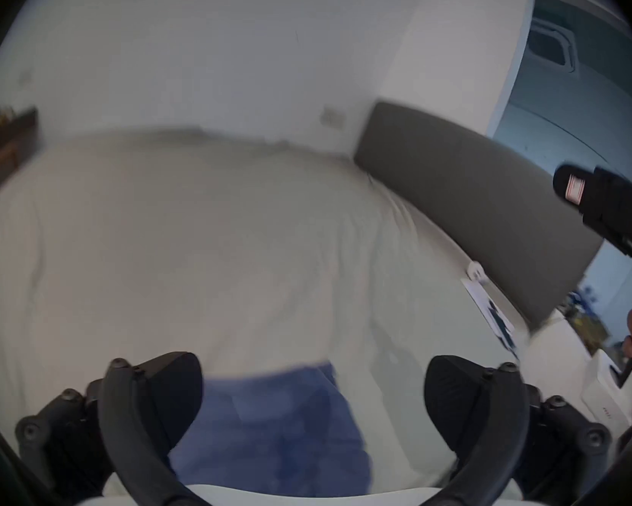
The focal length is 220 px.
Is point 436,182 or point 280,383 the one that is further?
point 436,182

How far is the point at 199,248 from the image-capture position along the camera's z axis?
15.40 inches

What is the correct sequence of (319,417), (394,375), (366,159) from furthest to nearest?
(366,159)
(394,375)
(319,417)

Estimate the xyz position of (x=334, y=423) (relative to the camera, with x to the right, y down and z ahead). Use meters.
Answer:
(0.022, 0.210, 0.212)

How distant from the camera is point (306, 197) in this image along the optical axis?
29.58 inches

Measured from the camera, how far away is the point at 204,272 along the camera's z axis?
0.352m

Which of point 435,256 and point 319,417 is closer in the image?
point 319,417

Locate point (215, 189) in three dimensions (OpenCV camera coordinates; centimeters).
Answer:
(-31.1, -19.4, 60.5)

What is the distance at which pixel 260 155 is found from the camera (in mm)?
1058

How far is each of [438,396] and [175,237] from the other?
1.570 ft

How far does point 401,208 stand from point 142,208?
3.571ft

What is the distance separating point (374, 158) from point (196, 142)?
1109 millimetres

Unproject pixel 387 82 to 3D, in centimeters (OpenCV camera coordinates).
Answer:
(50.6, -119.6, 116.3)

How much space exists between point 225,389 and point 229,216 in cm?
40.8

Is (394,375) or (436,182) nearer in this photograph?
(394,375)

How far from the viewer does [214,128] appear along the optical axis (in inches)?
40.24

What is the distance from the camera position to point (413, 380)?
11.61 inches

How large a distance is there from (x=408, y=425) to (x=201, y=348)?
309 mm

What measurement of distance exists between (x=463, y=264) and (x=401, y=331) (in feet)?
1.858

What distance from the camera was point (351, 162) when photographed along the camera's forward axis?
4.911 ft

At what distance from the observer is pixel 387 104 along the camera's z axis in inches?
46.74

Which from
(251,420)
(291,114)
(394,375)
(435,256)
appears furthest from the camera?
(291,114)

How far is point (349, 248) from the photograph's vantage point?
0.568 metres
